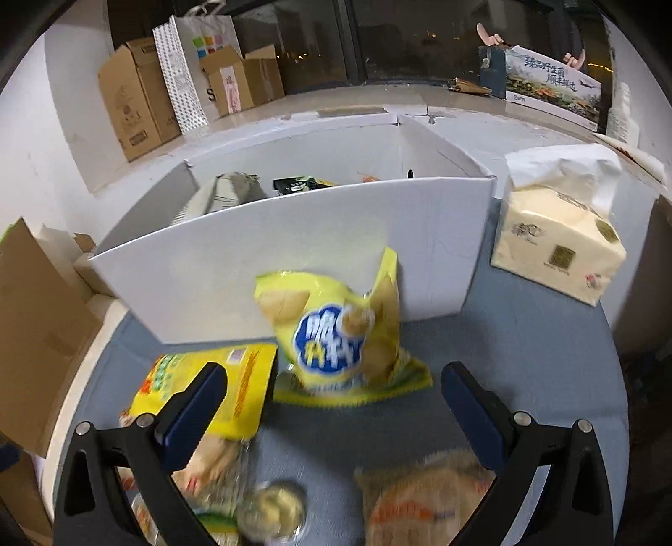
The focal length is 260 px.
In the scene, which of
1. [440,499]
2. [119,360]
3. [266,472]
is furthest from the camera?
[119,360]

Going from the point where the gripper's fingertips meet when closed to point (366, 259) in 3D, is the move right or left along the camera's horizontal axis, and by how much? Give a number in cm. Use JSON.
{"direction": "right", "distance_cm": 2.0}

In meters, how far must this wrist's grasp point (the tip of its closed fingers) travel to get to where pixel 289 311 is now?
0.038

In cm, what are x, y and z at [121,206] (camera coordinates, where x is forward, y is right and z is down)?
(50.0, -56.7, -22.8)

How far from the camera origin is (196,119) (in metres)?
0.542

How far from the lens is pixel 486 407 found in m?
0.069

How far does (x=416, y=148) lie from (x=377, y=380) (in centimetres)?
22.7

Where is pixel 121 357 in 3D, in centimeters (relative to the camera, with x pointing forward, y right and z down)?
(21.8, -24.1, 7.7)

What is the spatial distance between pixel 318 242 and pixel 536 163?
0.635 feet

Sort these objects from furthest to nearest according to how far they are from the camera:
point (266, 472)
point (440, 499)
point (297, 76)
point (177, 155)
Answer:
point (297, 76) > point (177, 155) > point (266, 472) > point (440, 499)

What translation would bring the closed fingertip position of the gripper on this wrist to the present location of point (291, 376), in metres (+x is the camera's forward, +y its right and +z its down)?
(0.029, -0.027, 0.019)

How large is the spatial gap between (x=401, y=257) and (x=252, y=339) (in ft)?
0.461

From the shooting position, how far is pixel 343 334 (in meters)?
0.124

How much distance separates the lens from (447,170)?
0.165 meters

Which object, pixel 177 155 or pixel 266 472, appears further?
pixel 177 155

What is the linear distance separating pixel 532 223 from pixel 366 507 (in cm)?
24.1

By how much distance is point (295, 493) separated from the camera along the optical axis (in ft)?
0.409

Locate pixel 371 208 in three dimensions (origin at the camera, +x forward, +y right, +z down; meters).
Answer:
(0.124, 0.020, -0.041)

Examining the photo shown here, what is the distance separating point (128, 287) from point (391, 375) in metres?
0.204

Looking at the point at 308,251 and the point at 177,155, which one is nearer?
the point at 308,251

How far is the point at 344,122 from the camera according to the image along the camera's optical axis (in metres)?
0.259

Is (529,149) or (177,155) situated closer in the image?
(529,149)

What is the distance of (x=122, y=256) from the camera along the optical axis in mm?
137

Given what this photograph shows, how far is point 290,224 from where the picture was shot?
130 millimetres

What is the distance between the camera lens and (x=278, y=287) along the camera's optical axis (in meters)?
0.153

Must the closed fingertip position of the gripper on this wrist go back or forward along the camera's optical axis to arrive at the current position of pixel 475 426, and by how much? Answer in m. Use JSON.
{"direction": "back", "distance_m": 0.059}

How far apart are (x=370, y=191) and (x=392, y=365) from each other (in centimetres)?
9.1
